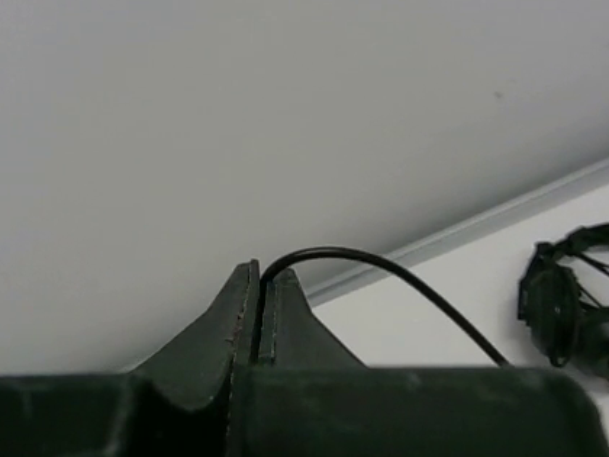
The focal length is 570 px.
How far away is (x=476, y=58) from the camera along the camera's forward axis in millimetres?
595

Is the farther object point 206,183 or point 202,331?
point 206,183

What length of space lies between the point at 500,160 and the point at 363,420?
0.711 metres

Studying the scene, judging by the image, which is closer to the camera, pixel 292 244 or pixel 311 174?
pixel 311 174

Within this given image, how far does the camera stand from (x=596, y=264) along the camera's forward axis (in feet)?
2.004

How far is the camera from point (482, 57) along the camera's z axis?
595 mm

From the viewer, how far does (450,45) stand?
576 mm

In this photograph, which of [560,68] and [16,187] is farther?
[560,68]

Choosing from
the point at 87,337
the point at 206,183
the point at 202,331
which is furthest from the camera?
the point at 87,337

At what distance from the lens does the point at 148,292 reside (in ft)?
2.274

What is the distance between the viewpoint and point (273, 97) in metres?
0.563

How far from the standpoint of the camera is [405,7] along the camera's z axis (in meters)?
0.537

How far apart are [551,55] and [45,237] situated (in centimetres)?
58.4

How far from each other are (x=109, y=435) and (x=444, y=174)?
68.3 centimetres

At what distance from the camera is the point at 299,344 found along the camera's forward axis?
91 mm

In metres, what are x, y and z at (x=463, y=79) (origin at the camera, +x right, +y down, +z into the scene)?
(0.170, -0.161, 0.607)

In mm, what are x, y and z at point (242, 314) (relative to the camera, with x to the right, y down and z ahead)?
(-12, 16, 107)

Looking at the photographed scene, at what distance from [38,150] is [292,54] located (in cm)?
26.1

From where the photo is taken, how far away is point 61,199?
1.899 ft

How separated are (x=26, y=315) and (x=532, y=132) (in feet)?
2.113

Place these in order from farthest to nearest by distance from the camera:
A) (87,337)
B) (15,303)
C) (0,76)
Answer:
(87,337) → (15,303) → (0,76)

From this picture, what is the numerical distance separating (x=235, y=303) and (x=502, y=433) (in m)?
0.084

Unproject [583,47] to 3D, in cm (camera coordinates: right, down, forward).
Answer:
(30.7, -20.0, 62.0)
